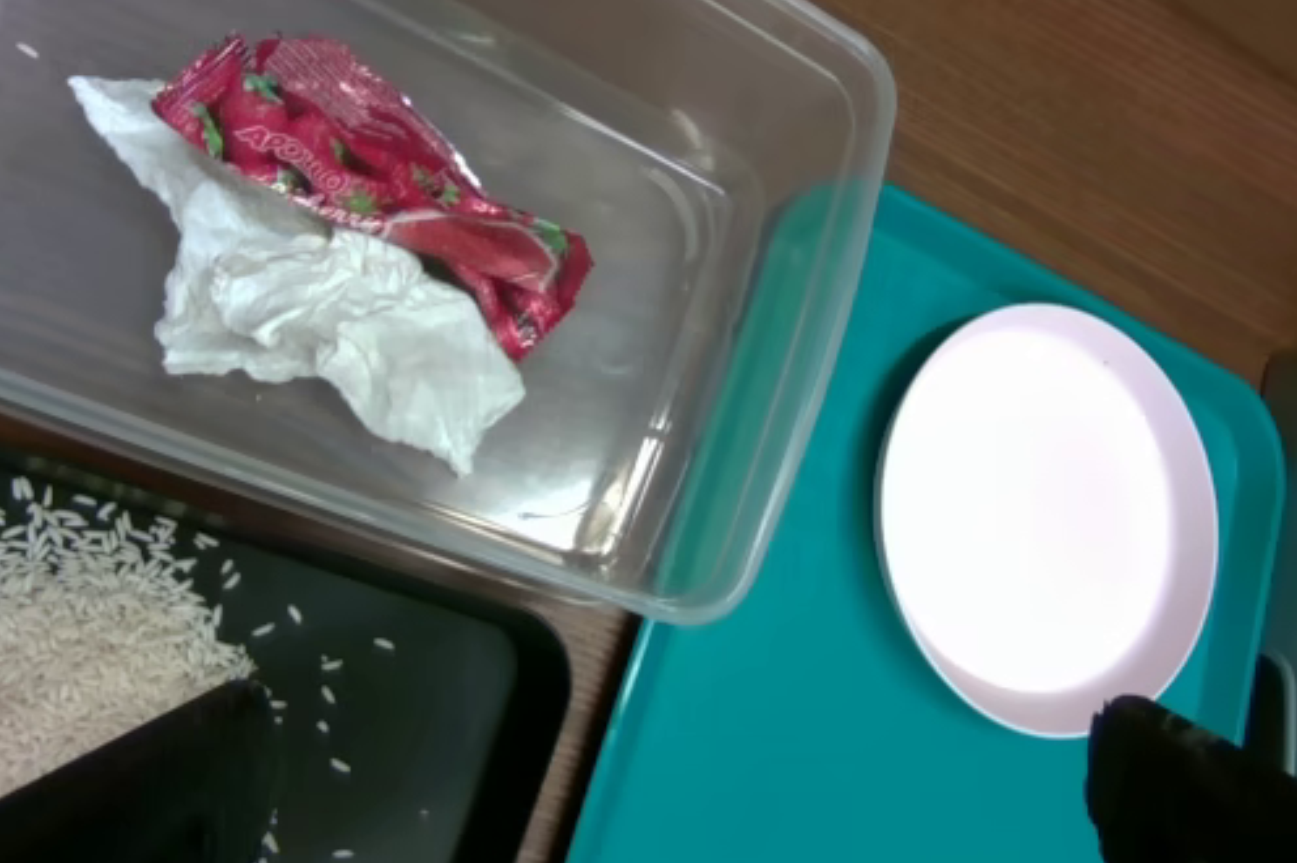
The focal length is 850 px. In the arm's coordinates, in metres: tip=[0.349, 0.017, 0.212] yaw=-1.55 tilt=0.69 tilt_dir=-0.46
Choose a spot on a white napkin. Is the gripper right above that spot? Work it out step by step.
White napkin: at (304, 299)
Where the gripper would land: (458, 607)
Gap right in the image ≈ -0.054 m
Gap up in the image ≈ 0.095 m
Image right, in the arm's axes = (cos(yaw), sin(yaw)) = (cos(-1.55), sin(-1.55)) = (0.021, -1.000)
Image up, in the arm's axes = (-sin(yaw), cos(yaw)) = (1.000, 0.021)
Move = gap right · image right + gap up · image up = -0.054 · (0.021, -1.000) + 0.095 · (1.000, 0.021) = (0.094, 0.056) m
Goal = tip + move = (0.349, 0.017) + (0.094, 0.056) = (0.443, 0.073) m
Length of the move = √(0.094² + 0.056²) = 0.109 m
Lined up (within 0.02 m)? 0.109 ≥ 0.02, so no
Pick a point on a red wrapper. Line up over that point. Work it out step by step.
Red wrapper: at (275, 103)
Where the gripper would land: (458, 607)
Gap right in the image ≈ -0.066 m
Gap up in the image ≈ 0.151 m
Image right, in the arm's axes = (cos(yaw), sin(yaw)) = (cos(-1.55), sin(-1.55)) = (0.021, -1.000)
Image up, in the arm's axes = (-sin(yaw), cos(yaw)) = (1.000, 0.021)
Move = gap right · image right + gap up · image up = -0.066 · (0.021, -1.000) + 0.151 · (1.000, 0.021) = (0.150, 0.069) m
Goal = tip + move = (0.349, 0.017) + (0.150, 0.069) = (0.499, 0.086) m
Length of the move = √(0.150² + 0.069²) = 0.165 m
Lined up to begin with (within 0.02 m)? 0.165 ≥ 0.02, so no
